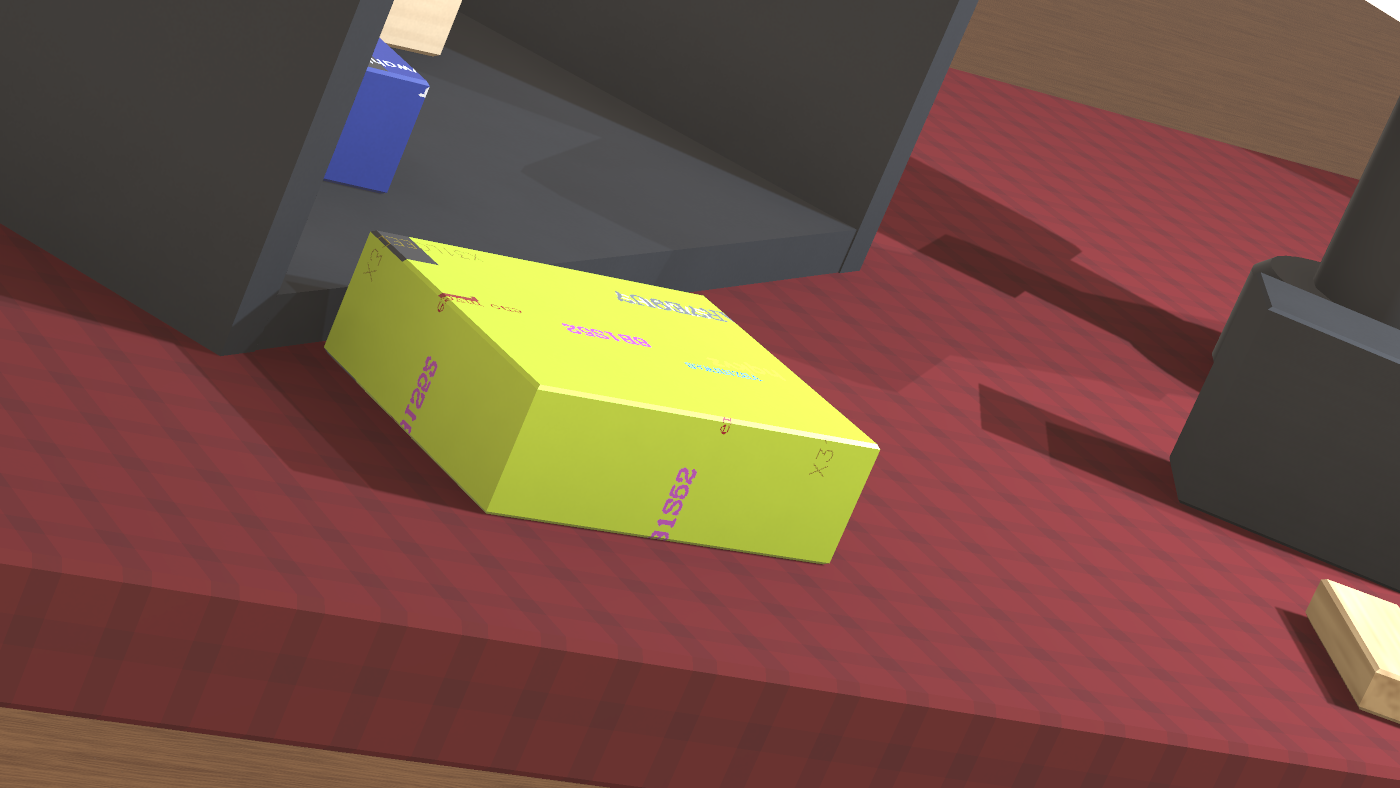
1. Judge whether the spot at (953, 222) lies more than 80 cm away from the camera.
yes
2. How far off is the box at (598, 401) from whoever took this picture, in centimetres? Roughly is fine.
approximately 81 cm
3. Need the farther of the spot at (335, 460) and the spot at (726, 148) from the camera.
the spot at (726, 148)
